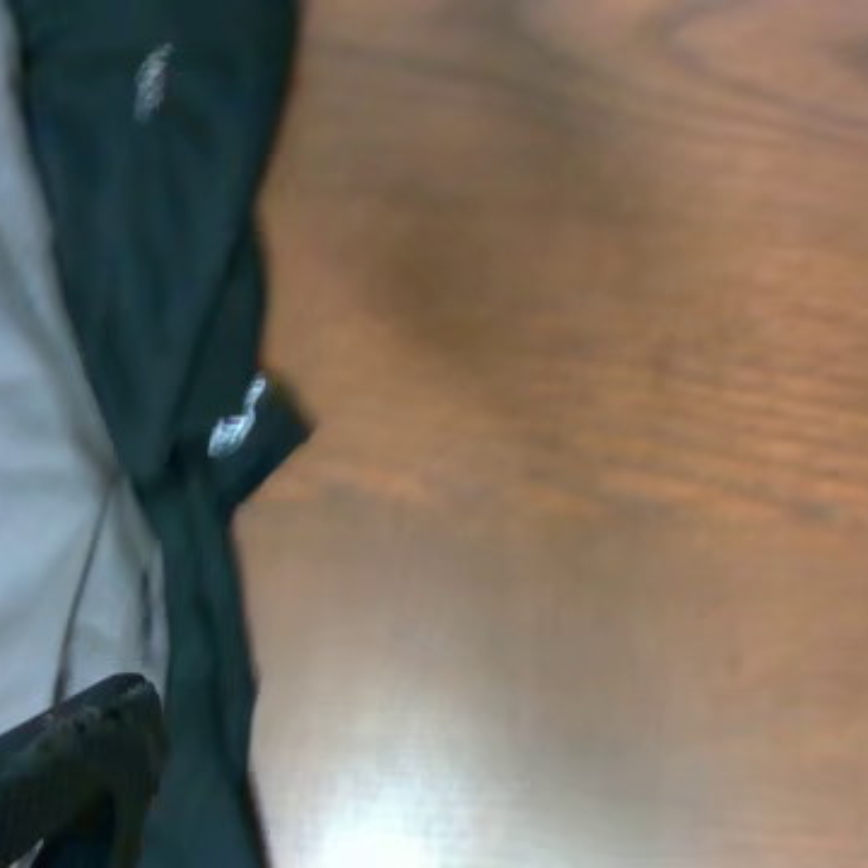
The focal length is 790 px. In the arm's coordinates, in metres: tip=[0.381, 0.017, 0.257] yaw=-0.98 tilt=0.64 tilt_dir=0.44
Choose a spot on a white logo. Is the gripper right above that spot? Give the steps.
White logo: at (232, 425)
Where the gripper would land: (468, 609)
Offset right in the picture ≈ -0.105 m
Offset up in the picture ≈ 0.079 m
Picture right, in the arm's axes = (cos(yaw), sin(yaw)) = (cos(-0.98), sin(-0.98)) = (0.557, -0.830)
Picture up, in the arm's axes = (-sin(yaw), cos(yaw)) = (0.830, 0.557)
Move = offset right · picture right + offset up · picture up = -0.105 · (0.557, -0.830) + 0.079 · (0.830, 0.557) = (0.007, 0.131) m
Goal = tip + move = (0.381, 0.017) + (0.007, 0.131) = (0.388, 0.148) m
Distance to move = √(0.007² + 0.131²) = 0.131 m
Lined up (within 0.02 m)? 0.131 ≥ 0.02, so no
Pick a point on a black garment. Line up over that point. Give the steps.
Black garment: at (153, 73)
Where the gripper would land: (468, 609)
Offset right in the picture ≈ -0.149 m
Offset up in the picture ≈ 0.237 m
Picture right, in the arm's axes = (cos(yaw), sin(yaw)) = (cos(-0.98), sin(-0.98)) = (0.557, -0.830)
Picture up, in the arm's axes = (-sin(yaw), cos(yaw)) = (0.830, 0.557)
Move = offset right · picture right + offset up · picture up = -0.149 · (0.557, -0.830) + 0.237 · (0.830, 0.557) = (0.114, 0.256) m
Goal = tip + move = (0.381, 0.017) + (0.114, 0.256) = (0.495, 0.273) m
Distance to move = √(0.114² + 0.256²) = 0.280 m
Lined up before the move (within 0.02 m)? 0.280 ≥ 0.02, so no
